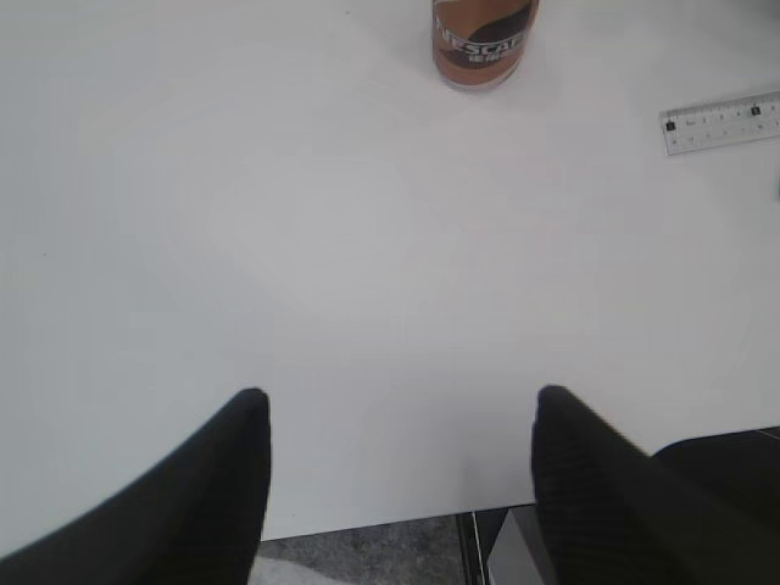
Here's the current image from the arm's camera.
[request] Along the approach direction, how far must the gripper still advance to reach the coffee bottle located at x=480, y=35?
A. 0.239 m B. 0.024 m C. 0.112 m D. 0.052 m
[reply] A
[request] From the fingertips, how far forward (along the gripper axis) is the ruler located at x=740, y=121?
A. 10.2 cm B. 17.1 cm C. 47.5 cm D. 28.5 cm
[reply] D
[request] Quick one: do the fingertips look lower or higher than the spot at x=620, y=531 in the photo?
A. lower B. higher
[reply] B
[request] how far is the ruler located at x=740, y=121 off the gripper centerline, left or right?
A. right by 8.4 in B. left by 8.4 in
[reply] A
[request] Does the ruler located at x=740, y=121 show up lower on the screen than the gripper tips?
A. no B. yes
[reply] A
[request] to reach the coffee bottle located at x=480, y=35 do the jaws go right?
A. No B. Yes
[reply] B
